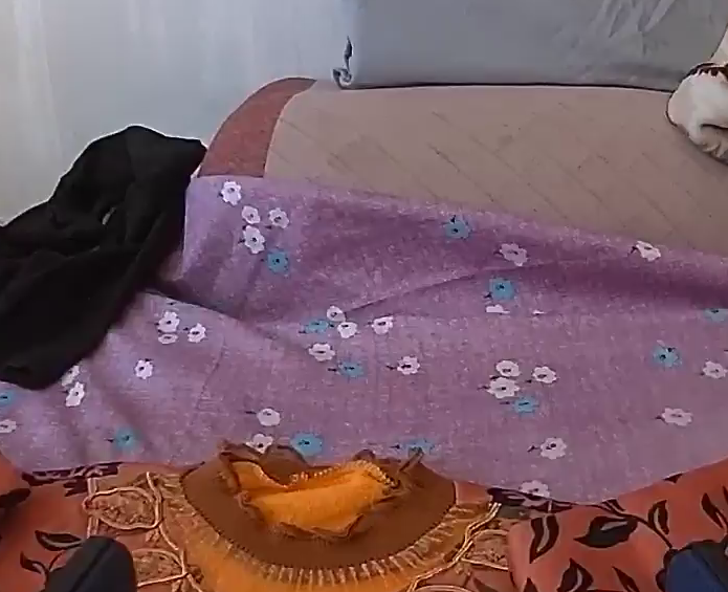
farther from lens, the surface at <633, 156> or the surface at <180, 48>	The surface at <180, 48>.
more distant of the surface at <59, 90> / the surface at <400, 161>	The surface at <59, 90>.
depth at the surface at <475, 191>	56.9 centimetres.
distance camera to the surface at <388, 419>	44.3 centimetres.
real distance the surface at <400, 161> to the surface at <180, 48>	46.1 centimetres.
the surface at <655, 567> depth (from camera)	25.8 centimetres.
